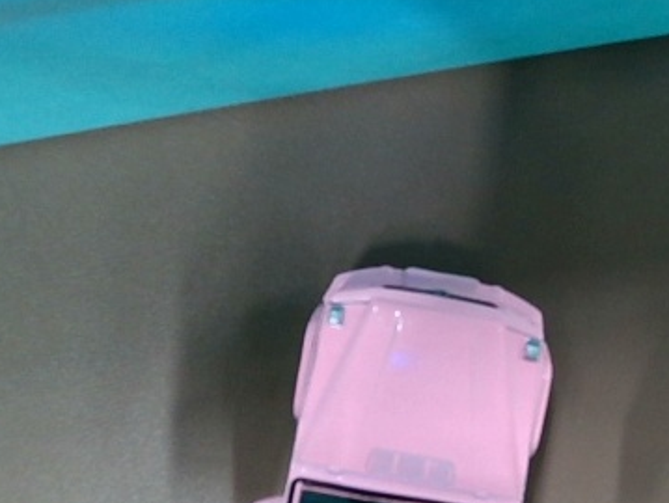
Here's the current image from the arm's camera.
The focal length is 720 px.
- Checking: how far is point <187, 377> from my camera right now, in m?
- I'd say 0.174 metres.
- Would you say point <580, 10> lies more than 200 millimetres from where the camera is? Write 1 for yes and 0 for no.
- 0
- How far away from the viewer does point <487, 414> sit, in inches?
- Maybe 5.3 inches.
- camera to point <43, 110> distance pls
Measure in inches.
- Around 5.9 inches.
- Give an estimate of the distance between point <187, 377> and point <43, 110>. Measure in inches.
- Around 2.5 inches.
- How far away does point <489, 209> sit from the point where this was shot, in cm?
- Around 16.5 centimetres.
